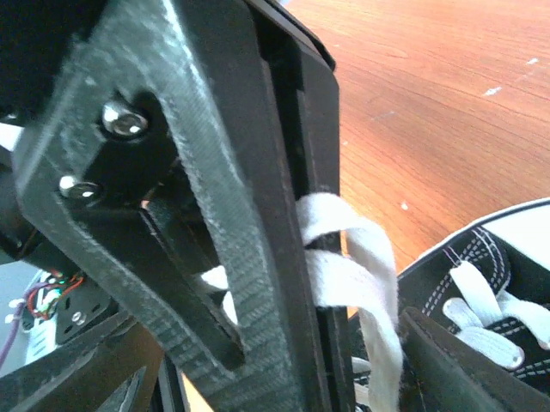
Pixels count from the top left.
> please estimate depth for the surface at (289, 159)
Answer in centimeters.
7.1 cm
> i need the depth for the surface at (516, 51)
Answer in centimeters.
27.6 cm
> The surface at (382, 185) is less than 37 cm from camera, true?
yes
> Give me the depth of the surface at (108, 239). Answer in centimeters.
7.1 cm
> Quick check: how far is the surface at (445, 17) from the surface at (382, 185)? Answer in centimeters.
22.1 cm
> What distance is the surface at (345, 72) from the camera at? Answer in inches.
14.6 in
